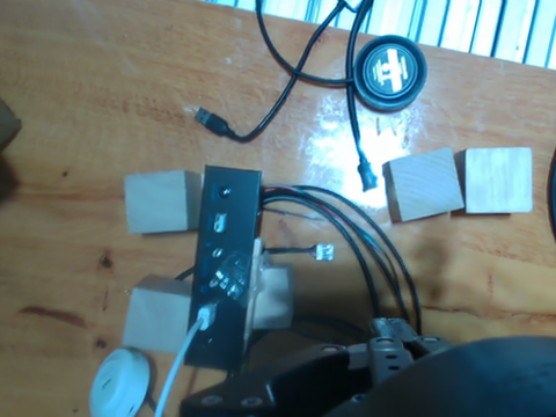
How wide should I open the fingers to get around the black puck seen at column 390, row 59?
approximately 5.7 cm
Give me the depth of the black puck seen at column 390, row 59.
approximately 43.1 cm
